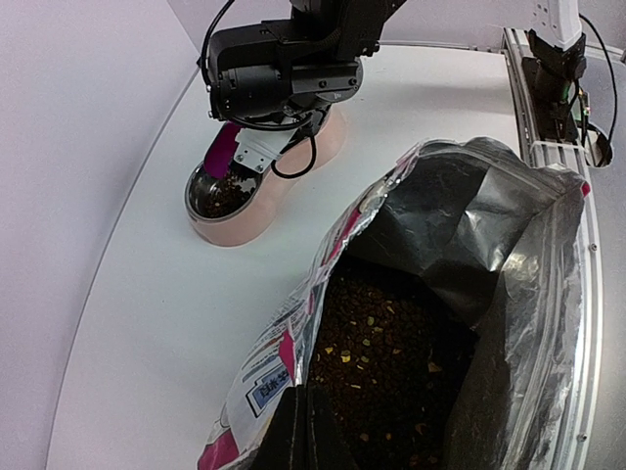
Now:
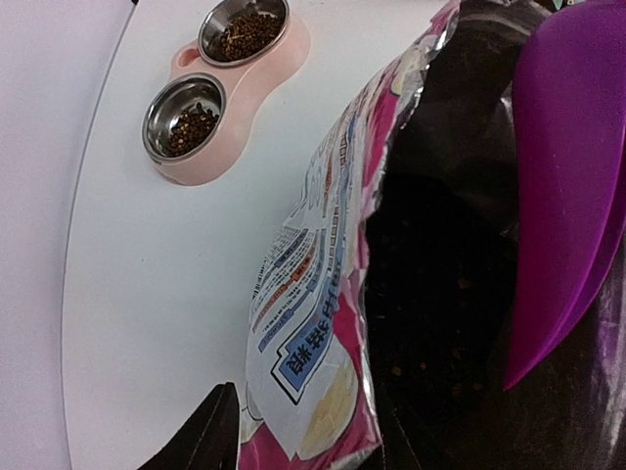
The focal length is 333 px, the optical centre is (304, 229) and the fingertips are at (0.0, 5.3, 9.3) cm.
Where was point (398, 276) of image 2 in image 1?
[376, 353]
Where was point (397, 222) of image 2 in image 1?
[383, 308]
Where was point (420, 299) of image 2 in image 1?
[392, 375]
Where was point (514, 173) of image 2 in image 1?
[479, 277]
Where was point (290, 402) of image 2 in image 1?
[252, 415]
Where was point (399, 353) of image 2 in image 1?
[369, 422]
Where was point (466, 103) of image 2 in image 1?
[440, 213]
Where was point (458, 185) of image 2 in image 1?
[432, 282]
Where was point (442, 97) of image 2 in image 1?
[423, 208]
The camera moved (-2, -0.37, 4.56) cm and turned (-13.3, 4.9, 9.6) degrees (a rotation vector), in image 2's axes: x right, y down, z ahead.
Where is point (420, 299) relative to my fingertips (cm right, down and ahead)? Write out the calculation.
Match in image 1: (392, 375)
Lens distortion: too large to triangulate
Depth by eye: about 24.1 cm
Right of the camera: about 8.9 cm
Down from the camera: about 5.3 cm
From the fingertips = (right, down, depth) - fingertips = (8.9, 5.3, 24.1) - (0.0, 5.3, 9.3) = (8.9, 0.0, 14.8) cm
Would closing now pinch that exact spot? no
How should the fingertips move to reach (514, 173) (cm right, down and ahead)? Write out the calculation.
Match in image 1: (479, 277)
Lens distortion: too large to triangulate
Depth by eye: about 16.0 cm
Right of the camera: about 11.8 cm
Down from the camera: about -3.1 cm
From the fingertips = (right, down, depth) - fingertips = (11.8, -3.1, 16.0) - (0.0, 5.3, 9.3) = (11.8, -8.4, 6.7) cm
Would closing now pinch that exact spot? no
